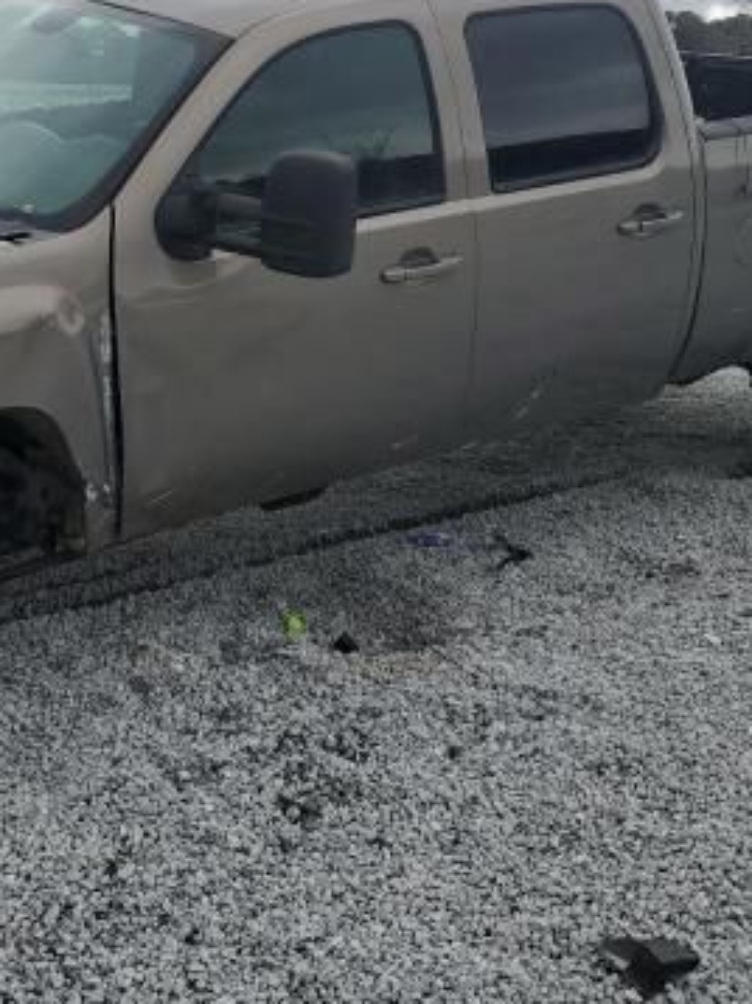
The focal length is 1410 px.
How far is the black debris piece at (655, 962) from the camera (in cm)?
270.1
